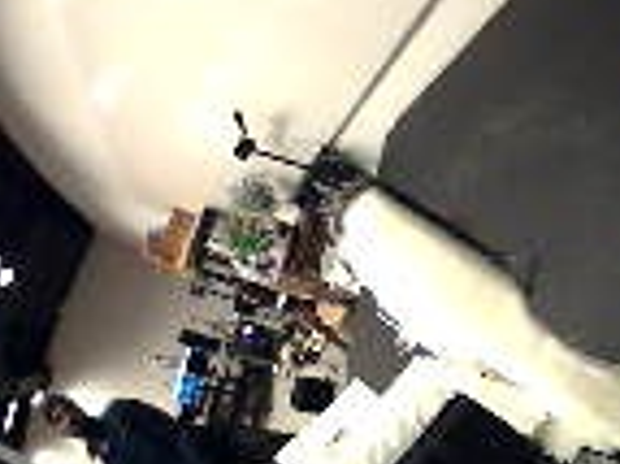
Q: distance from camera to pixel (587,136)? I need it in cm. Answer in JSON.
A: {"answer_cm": 35.5}
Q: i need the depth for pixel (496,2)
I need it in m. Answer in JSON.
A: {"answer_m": 0.615}
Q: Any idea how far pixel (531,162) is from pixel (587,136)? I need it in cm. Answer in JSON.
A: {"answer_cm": 10.9}
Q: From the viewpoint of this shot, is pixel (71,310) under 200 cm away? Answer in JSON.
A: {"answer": false}
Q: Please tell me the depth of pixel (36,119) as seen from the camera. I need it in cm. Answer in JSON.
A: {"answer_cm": 225.4}
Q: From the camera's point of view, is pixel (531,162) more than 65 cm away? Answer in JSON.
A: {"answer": false}
